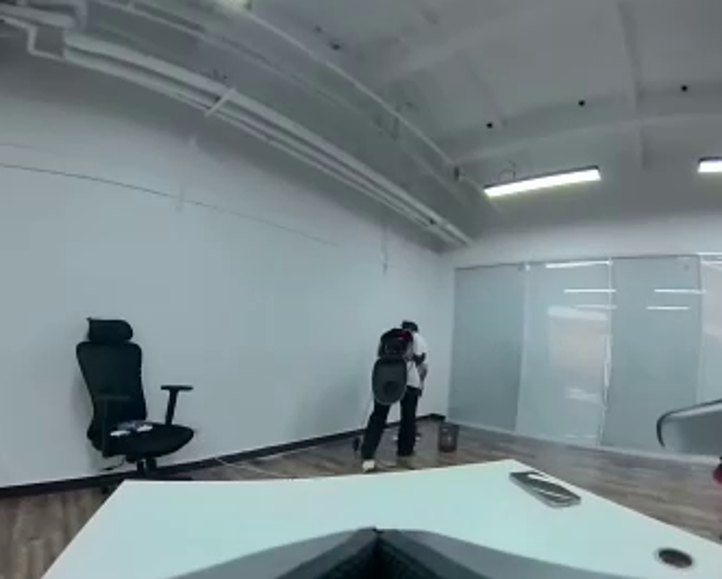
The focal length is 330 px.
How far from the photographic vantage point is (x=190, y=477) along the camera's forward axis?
6.445ft

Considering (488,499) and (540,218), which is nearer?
(488,499)

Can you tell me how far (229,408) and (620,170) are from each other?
522.0 cm

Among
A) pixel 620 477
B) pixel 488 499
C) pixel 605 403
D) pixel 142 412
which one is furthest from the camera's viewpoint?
pixel 605 403

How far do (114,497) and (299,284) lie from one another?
108.60 inches

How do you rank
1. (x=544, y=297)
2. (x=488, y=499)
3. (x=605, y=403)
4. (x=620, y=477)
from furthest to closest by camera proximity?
1. (x=544, y=297)
2. (x=605, y=403)
3. (x=620, y=477)
4. (x=488, y=499)

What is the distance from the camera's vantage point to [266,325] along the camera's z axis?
9.228 feet

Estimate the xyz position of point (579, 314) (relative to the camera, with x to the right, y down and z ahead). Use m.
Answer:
(2.695, 0.196, 3.631)

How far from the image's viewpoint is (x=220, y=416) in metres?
2.40

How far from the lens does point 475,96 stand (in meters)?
3.30

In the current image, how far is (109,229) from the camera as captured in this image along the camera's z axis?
1969mm

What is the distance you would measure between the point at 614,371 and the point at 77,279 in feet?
16.65

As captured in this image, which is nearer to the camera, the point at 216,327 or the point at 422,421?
the point at 216,327

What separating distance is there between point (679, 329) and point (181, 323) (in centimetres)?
490.7

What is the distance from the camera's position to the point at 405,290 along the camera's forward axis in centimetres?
434.7

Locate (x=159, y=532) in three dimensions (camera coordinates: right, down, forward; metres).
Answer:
(-0.279, 0.307, 0.322)

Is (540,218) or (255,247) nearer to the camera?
(255,247)

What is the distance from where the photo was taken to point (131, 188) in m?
2.10

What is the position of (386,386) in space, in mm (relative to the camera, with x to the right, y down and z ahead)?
(210, 808, 2672)

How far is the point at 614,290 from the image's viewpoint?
11.196 feet

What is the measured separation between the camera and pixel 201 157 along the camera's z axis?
8.252 ft

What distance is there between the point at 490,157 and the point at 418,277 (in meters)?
1.84

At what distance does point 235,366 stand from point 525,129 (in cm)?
384.6
